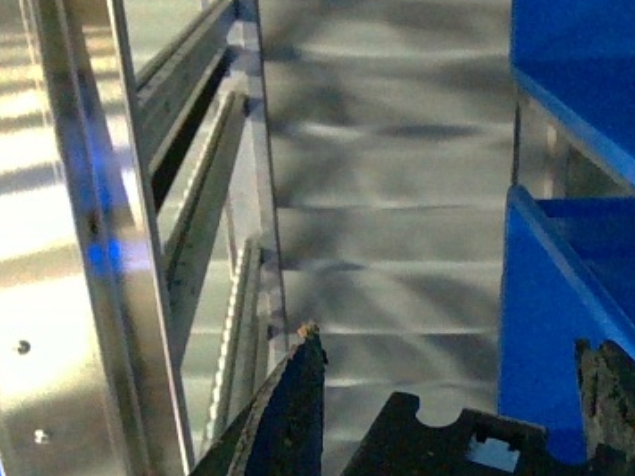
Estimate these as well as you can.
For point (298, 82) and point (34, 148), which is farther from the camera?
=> point (298, 82)
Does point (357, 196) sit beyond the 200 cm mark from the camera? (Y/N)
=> N
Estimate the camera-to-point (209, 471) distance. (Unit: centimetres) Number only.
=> 7.2
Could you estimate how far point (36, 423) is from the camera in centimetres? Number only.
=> 34.4
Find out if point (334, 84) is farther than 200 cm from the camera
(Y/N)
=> N
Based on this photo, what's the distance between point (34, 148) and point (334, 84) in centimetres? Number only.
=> 88.5
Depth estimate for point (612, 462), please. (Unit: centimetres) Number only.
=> 7.9
